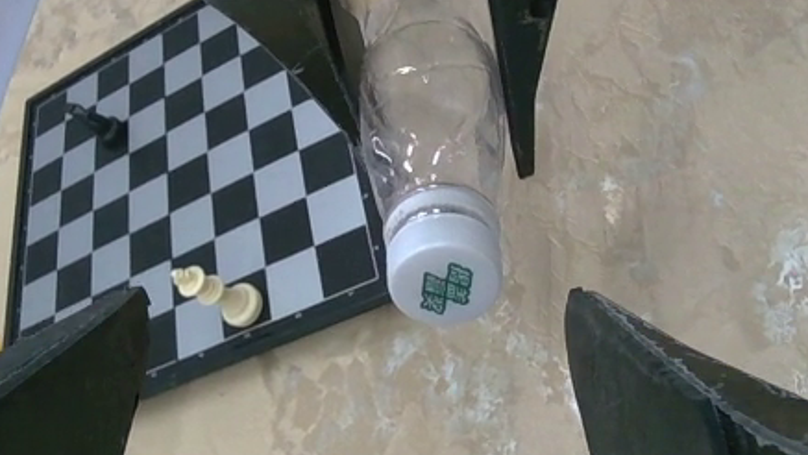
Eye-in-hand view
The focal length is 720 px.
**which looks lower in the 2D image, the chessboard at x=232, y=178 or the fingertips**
the fingertips

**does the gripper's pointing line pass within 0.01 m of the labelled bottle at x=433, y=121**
no

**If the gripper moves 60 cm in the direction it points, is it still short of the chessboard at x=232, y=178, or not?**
no

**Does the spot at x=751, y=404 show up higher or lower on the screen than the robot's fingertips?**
lower

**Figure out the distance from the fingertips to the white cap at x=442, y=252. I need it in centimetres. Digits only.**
3.7

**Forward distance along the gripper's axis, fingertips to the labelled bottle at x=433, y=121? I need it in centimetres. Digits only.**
7.3

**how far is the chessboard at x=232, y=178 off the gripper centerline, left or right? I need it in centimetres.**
left 9.9

